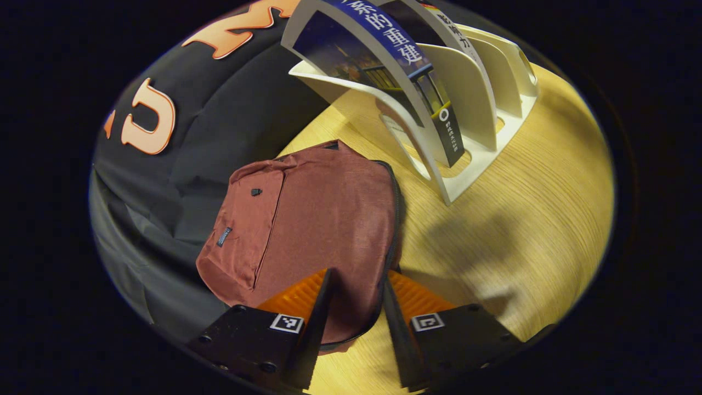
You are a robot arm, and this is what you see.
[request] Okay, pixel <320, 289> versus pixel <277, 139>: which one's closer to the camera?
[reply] Pixel <320, 289> is closer.
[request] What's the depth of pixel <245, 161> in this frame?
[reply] Approximately 48.8 centimeters.
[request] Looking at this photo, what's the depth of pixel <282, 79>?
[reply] 33.0 centimeters.
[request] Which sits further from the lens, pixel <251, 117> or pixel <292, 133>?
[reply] Pixel <292, 133> lies farther out.
